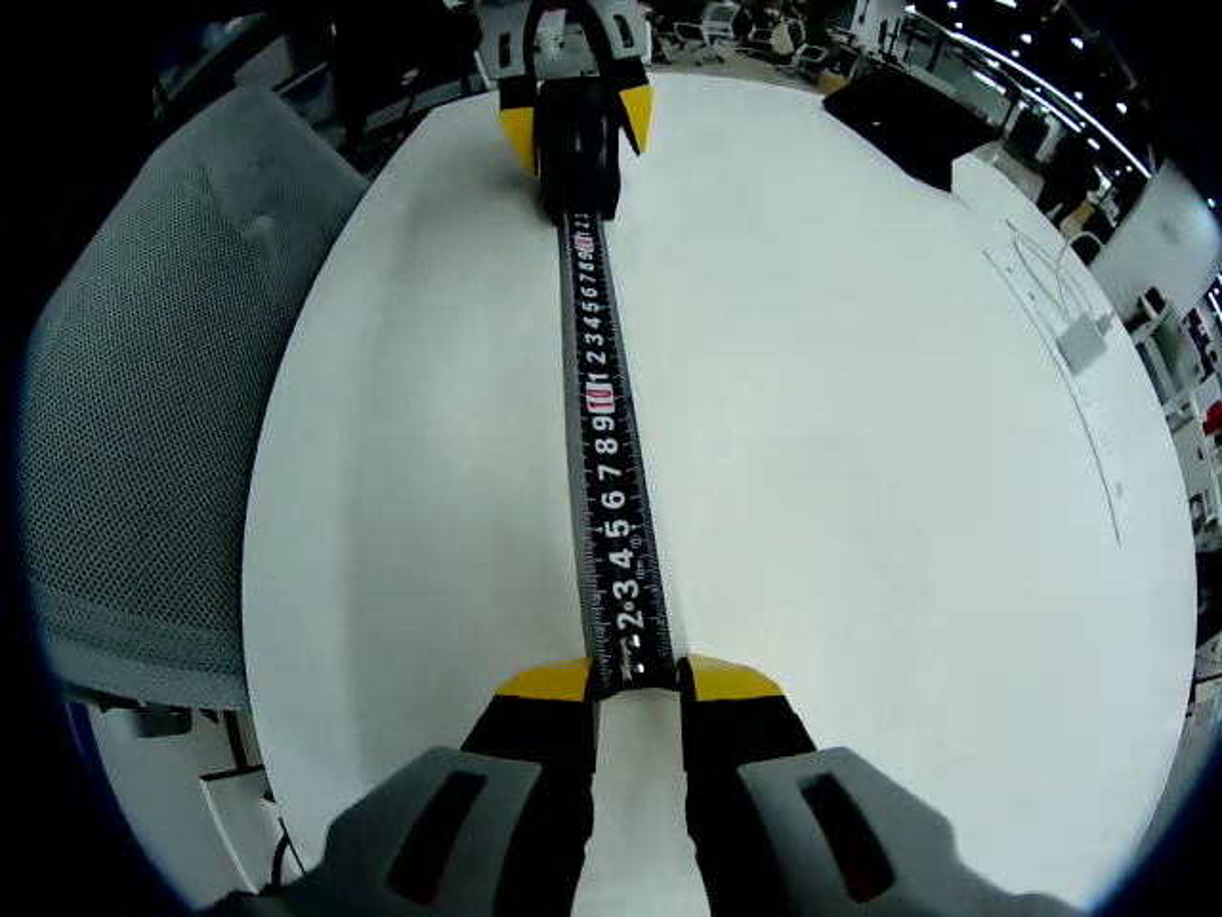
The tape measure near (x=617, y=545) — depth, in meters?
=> About 0.128 meters from the camera.
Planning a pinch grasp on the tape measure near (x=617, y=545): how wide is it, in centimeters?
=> 2.4 centimeters
